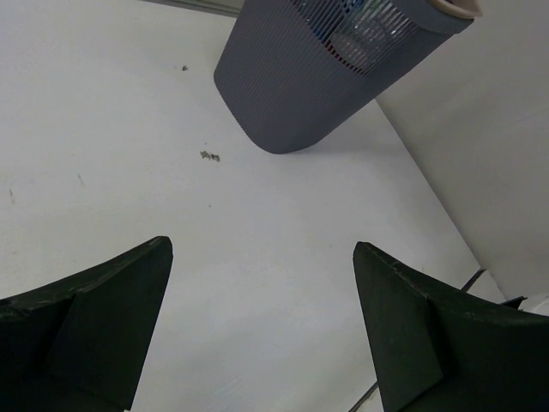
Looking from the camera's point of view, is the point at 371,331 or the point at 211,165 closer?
the point at 371,331

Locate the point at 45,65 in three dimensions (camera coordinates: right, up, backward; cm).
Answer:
(-28.0, 17.5, -40.6)

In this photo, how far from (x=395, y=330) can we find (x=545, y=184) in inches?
30.06

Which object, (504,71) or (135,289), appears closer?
(135,289)

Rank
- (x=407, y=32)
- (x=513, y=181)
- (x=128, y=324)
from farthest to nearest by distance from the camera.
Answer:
(x=513, y=181)
(x=407, y=32)
(x=128, y=324)

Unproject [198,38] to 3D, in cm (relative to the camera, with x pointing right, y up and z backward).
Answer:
(-13.4, 30.2, -59.1)

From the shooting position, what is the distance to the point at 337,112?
465 mm

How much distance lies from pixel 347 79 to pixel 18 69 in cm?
38.6

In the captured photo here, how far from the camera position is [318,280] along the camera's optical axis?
488mm

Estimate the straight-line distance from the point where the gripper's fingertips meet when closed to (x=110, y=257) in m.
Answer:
0.261

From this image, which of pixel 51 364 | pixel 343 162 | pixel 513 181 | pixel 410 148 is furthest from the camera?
pixel 410 148

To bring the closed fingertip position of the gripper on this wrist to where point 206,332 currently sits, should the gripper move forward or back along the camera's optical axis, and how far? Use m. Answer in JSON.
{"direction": "forward", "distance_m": 0.218}

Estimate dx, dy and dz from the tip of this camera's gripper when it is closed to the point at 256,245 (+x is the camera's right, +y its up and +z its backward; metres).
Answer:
(-0.019, -0.032, -0.307)

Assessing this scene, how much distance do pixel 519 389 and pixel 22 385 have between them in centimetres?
9.1

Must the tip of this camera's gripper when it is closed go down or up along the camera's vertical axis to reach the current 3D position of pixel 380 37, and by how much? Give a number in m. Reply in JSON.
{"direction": "up", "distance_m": 0.201}

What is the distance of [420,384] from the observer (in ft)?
0.266

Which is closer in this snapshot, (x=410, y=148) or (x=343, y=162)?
(x=343, y=162)

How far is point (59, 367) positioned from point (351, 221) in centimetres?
54.6

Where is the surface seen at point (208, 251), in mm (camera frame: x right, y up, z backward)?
(-81, -51, -413)

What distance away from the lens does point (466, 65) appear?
0.726 metres

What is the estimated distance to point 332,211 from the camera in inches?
22.58

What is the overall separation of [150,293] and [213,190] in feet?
1.116

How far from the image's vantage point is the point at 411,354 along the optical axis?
87mm

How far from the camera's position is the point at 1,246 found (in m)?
0.302

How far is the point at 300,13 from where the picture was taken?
0.389 m

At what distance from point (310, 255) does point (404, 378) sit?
16.19 inches

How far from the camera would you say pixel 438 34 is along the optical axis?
36.4 centimetres
